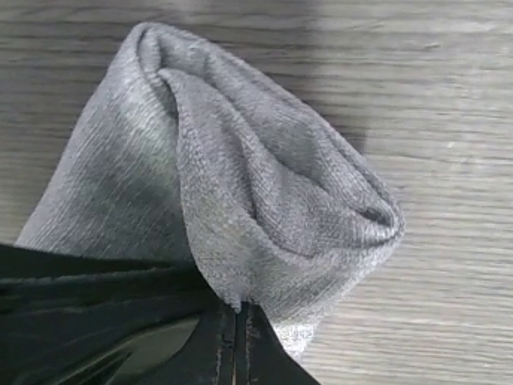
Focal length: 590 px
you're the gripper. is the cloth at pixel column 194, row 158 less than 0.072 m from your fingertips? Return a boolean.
True
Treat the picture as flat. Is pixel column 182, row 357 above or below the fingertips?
Below
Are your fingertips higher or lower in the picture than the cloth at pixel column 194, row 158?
Lower
